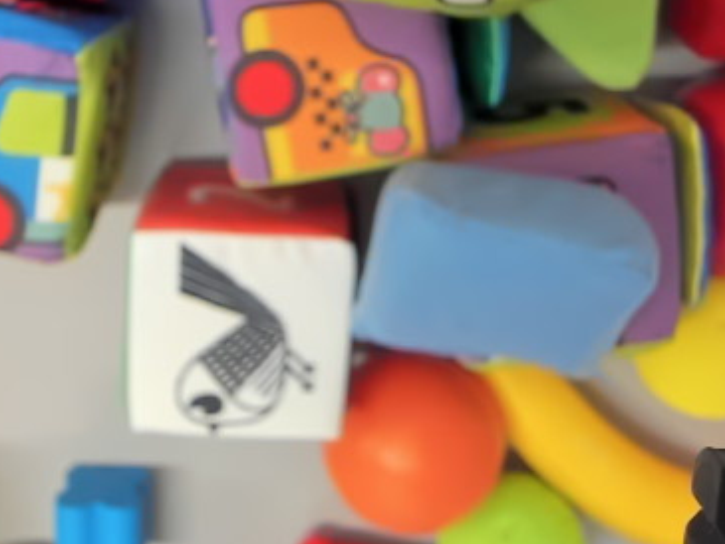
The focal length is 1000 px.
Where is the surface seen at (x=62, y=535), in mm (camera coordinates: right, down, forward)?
(-125, 110, 423)

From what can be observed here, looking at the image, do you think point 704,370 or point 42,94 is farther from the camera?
point 704,370

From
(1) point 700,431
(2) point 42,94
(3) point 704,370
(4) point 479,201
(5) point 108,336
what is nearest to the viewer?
(4) point 479,201

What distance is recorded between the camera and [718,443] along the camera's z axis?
0.465m

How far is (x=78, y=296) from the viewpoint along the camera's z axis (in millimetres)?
428

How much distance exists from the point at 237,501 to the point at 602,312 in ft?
0.766

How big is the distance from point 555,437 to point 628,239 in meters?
0.168

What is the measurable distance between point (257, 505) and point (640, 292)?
9.71 inches

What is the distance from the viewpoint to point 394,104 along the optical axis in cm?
32.6

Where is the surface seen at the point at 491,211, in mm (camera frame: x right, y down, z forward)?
(35, -17, 276)

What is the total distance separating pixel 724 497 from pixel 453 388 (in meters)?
0.294

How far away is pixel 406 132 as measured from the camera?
32.9 cm

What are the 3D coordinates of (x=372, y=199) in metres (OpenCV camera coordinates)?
(0.004, -0.030, 0.418)

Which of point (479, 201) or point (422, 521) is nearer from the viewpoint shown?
point (479, 201)

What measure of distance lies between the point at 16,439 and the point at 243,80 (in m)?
0.221

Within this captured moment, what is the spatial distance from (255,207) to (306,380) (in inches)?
2.57

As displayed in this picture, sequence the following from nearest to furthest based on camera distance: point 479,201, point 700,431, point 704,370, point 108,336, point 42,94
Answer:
1. point 479,201
2. point 42,94
3. point 704,370
4. point 108,336
5. point 700,431

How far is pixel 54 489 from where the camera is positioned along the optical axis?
0.459 metres

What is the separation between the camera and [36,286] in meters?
0.426

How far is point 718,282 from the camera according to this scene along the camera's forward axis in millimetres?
395

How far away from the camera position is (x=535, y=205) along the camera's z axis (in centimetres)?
28.8

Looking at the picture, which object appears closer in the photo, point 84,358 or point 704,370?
point 704,370

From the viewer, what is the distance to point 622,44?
329mm
